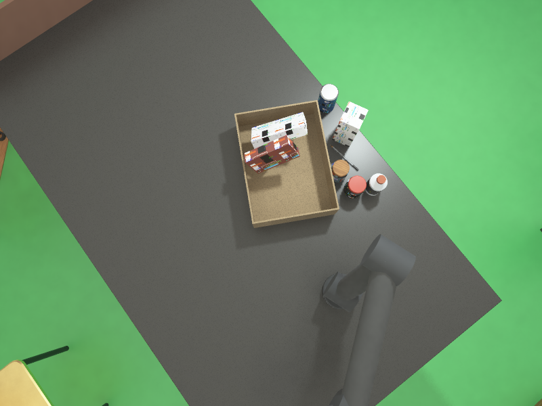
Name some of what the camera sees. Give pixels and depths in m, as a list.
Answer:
- box (349, 124): 1.429 m
- jar (355, 187): 1.498 m

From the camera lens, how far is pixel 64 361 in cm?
235.0

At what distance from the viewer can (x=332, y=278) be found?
1.462m

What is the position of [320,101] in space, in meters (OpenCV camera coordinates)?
(0.182, -0.373, 1.570)

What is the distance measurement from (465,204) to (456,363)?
88.8 cm

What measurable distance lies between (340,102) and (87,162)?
1.549 m

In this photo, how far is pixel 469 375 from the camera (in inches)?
91.34

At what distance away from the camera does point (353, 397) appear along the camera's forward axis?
42.69 inches

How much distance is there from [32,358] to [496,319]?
2390mm

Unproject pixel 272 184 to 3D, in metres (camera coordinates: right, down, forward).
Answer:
(0.006, -0.069, 1.597)

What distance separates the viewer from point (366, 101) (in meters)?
2.597

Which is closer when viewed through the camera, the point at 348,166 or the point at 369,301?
the point at 369,301

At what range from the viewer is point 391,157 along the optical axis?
253.6 centimetres

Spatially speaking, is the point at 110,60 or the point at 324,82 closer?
the point at 110,60

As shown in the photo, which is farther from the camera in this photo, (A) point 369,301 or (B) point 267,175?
(B) point 267,175

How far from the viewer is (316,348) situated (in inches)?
58.94

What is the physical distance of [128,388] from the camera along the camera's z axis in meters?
2.323

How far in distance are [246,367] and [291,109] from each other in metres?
0.928
